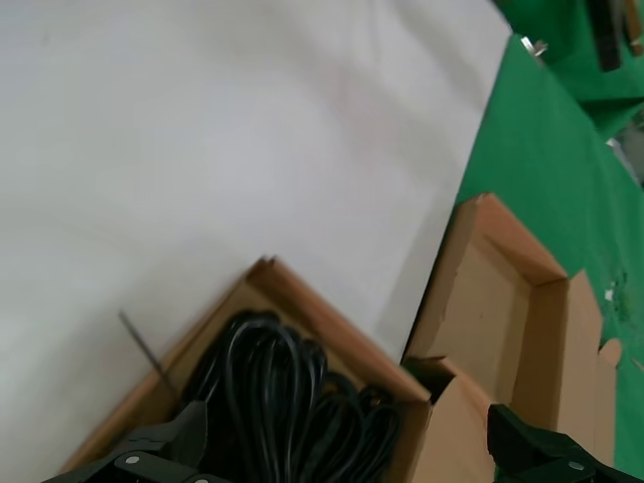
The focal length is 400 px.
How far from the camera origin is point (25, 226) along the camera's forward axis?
24.8 centimetres

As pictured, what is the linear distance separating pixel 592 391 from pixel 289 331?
1.690 ft

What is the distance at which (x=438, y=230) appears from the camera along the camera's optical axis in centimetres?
48.4

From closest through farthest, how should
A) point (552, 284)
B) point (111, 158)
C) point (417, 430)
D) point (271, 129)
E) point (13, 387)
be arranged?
point (13, 387) → point (111, 158) → point (417, 430) → point (271, 129) → point (552, 284)

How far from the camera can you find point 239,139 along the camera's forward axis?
1.183 feet

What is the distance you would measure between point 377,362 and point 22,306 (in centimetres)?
24.6

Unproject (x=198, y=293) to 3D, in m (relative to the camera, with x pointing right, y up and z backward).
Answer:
(-0.095, -0.037, -0.299)

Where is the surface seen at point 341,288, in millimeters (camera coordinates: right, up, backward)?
(17, -42, -377)

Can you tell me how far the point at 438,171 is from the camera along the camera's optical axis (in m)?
0.520

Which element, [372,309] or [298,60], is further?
[298,60]

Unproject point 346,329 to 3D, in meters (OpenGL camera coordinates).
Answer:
(0.017, -0.065, -0.299)

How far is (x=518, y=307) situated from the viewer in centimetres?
53.7

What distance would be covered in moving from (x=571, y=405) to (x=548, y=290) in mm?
150

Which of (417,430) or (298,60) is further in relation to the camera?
(298,60)

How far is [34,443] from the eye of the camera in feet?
0.728

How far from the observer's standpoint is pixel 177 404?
265 mm

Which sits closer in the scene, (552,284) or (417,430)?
(417,430)

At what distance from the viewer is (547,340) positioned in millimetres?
494

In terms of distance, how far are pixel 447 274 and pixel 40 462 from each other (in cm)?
37.1

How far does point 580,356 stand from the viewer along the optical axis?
1.740 ft

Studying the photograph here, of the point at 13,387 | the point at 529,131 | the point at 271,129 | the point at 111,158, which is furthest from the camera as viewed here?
the point at 529,131

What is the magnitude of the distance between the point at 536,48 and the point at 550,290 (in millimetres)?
605

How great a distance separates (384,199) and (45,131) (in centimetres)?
31.7
